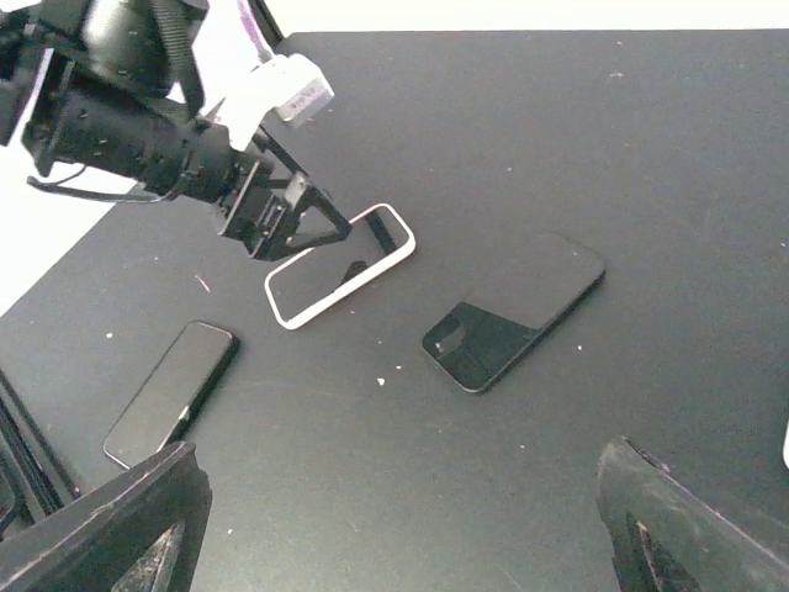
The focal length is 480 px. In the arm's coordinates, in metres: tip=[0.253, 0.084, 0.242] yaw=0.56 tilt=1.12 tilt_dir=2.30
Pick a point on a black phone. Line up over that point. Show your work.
Black phone: at (170, 395)
Spot straight below the gripper: (536, 588)
Offset right in the picture ≈ -0.309 m
Offset up in the picture ≈ 0.163 m
Picture right, in the arm's axes = (cos(yaw), sin(yaw)) = (cos(0.56), sin(0.56)) = (0.847, 0.531)
Picture up, in the arm's axes = (-sin(yaw), cos(yaw)) = (-0.531, 0.847)
Move = offset right * picture right + offset up * picture up = -0.309 * (0.847, 0.531) + 0.163 * (-0.531, 0.847) = (-0.348, -0.026) m
Target = tip + move = (0.253, 0.084) + (-0.348, -0.026) = (-0.095, 0.058) m
Distance to move = sqrt((-0.348)^2 + (-0.026)^2) = 0.349 m
Lined up before moving (within 0.02 m)? 0.349 >= 0.02, so no
